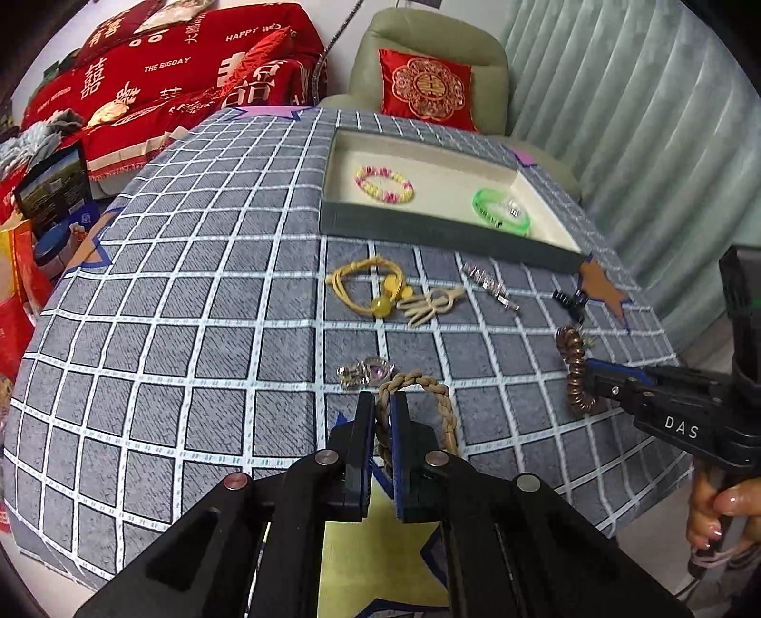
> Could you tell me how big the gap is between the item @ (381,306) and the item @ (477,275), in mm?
65mm.
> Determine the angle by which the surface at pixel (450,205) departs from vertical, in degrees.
90 deg.
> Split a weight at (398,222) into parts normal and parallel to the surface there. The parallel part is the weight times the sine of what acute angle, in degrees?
88 deg.
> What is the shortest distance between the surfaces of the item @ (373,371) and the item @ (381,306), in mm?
30mm.
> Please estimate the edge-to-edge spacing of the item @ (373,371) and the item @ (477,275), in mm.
114mm.
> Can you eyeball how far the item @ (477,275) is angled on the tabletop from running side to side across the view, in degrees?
45 deg.
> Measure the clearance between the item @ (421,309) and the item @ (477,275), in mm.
28mm.
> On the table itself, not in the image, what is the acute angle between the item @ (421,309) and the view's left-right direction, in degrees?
34 deg.
